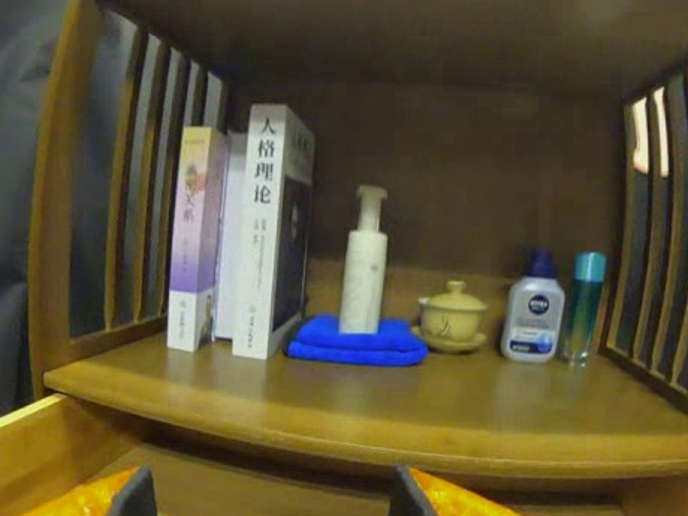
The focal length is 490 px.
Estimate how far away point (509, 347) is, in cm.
48.9
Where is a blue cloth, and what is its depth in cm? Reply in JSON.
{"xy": [391, 347], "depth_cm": 45.9}
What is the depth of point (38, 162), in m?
0.313
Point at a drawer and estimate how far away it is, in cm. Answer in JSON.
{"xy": [265, 515], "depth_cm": 34.6}
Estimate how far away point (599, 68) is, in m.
0.396
